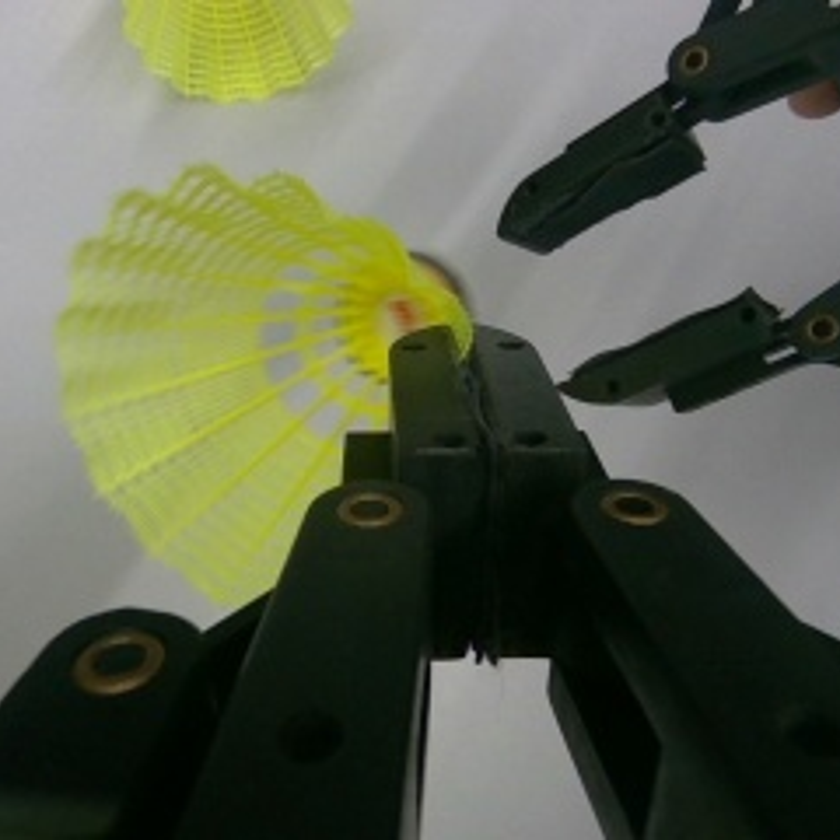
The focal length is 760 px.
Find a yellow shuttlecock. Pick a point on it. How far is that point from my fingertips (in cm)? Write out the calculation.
Where the fingertips would meet: pixel (470, 433), depth ~ 11.2 cm
Yellow shuttlecock: pixel (236, 50), depth ~ 23.8 cm
Forward = object depth - fingertip depth = 23.8 - 11.2 = 12.6 cm
Right of the fingertips ~ -6.2 cm
Down from the fingertips ~ -11.8 cm
Straight-line distance = sqrt(forward**2 + right**2 + down**2) = sqrt(12.6**2 + (-6.2)**2 + (-11.8)**2) = 18.3 cm
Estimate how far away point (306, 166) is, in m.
0.241
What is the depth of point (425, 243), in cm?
24.5
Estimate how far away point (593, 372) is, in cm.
14.7
